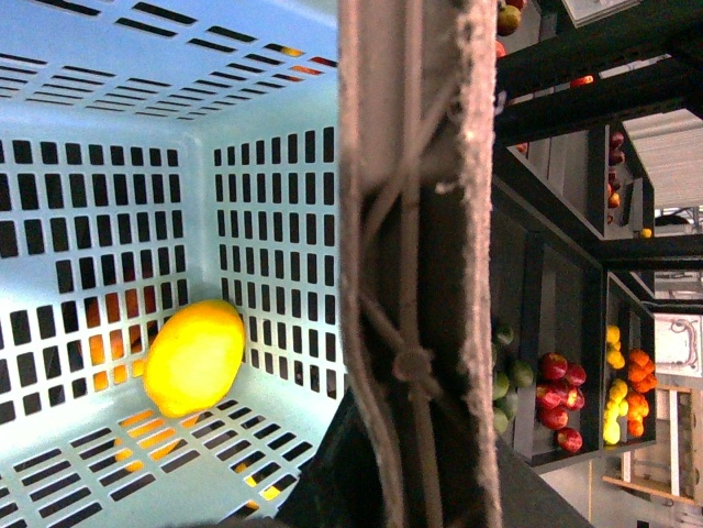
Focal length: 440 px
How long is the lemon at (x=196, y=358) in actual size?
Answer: The estimate for the length of the lemon at (x=196, y=358) is 8.8 centimeters.
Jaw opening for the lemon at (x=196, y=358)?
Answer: Measured across, the lemon at (x=196, y=358) comes to 6.2 centimeters.
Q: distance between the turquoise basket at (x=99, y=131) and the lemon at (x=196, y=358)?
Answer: In the real scene, the turquoise basket at (x=99, y=131) and the lemon at (x=196, y=358) are separated by 15.9 centimeters, point to point.
